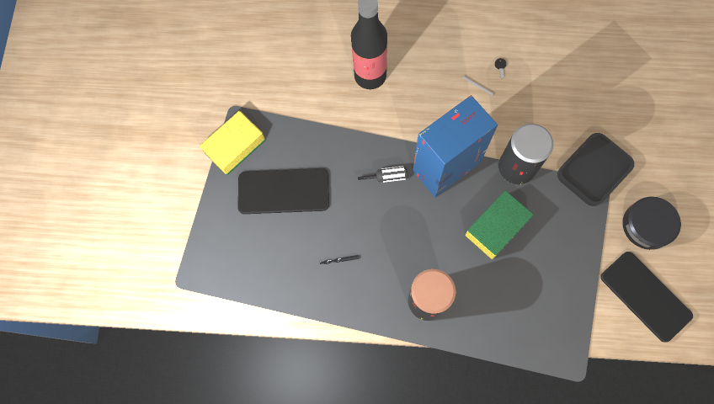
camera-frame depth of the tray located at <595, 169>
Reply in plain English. The distance between the lens and the tray located at <595, 169> is 110.7 cm.
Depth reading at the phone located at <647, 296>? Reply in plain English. The distance from the camera to the phone located at <647, 296> is 104.2 cm.
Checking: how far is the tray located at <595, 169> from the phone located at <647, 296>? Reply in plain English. The distance of the tray located at <595, 169> from the phone located at <647, 296> is about 22.9 cm.
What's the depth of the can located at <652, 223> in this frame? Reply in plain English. The range from the camera to the can located at <652, 223> is 104.8 cm.
